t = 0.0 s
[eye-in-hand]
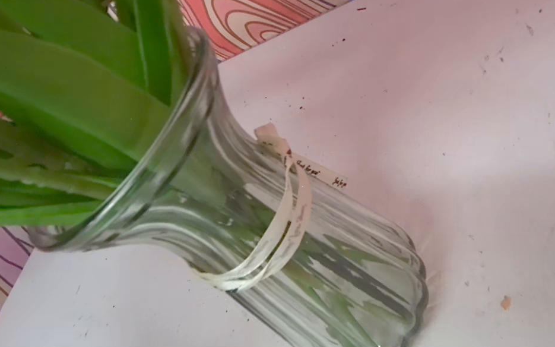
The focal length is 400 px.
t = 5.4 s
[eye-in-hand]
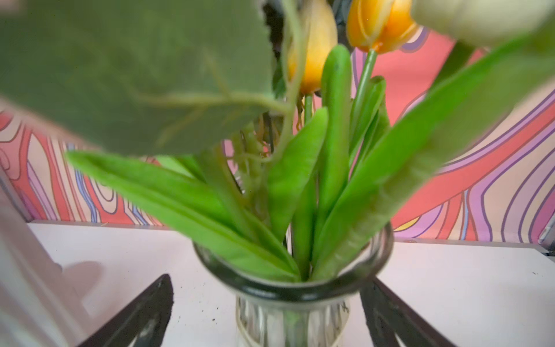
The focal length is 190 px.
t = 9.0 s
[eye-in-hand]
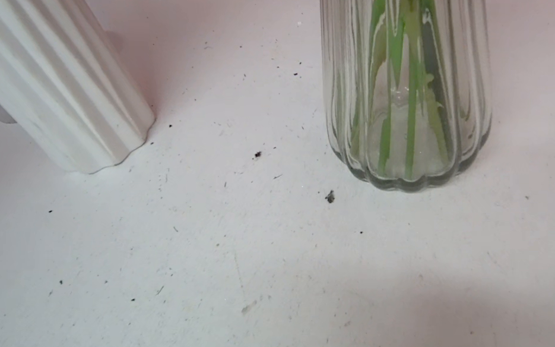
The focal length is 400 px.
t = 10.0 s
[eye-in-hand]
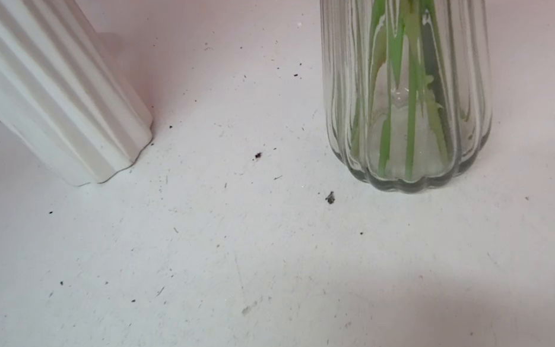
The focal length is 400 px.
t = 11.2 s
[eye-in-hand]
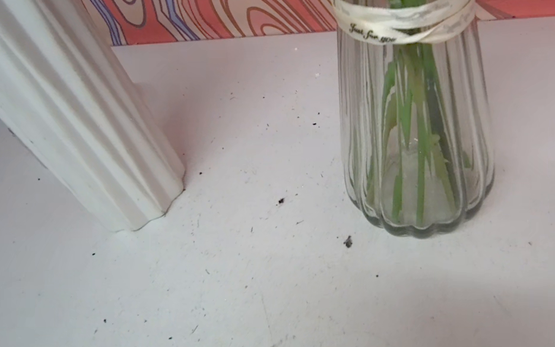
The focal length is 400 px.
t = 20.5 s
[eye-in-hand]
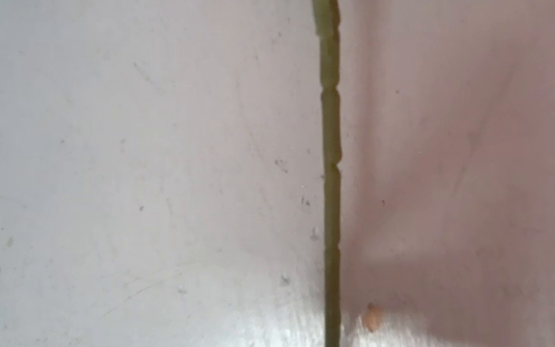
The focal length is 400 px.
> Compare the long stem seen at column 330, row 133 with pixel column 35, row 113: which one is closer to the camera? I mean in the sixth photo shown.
long stem seen at column 330, row 133
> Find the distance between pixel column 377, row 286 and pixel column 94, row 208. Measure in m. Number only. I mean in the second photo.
0.635
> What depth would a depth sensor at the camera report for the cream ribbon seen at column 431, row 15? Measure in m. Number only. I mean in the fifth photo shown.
0.168
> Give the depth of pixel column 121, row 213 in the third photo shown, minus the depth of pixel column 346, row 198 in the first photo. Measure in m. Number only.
0.064
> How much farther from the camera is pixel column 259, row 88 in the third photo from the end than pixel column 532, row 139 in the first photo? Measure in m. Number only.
0.079
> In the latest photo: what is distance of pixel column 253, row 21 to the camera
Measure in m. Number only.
0.109
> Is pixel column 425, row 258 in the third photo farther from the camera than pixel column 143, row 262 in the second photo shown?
no
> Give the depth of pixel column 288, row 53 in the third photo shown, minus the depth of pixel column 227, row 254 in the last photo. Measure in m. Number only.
0.248
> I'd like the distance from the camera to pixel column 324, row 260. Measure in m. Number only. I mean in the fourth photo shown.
0.231
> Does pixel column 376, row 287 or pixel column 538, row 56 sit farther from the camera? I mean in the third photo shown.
pixel column 538, row 56
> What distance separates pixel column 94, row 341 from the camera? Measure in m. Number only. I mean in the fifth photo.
0.296
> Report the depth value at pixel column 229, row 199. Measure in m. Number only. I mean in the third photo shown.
0.281
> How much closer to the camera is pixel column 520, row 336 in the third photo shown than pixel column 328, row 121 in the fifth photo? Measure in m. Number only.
0.198
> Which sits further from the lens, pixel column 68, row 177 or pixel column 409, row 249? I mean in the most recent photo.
pixel column 68, row 177
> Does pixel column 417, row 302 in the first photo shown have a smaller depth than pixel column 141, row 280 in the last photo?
no
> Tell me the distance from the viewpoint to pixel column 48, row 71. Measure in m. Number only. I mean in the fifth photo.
0.267
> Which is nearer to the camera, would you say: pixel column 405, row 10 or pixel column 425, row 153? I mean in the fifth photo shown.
pixel column 405, row 10
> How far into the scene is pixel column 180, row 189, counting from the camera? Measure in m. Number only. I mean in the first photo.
0.153
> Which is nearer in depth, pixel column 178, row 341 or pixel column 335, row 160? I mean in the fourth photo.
pixel column 178, row 341
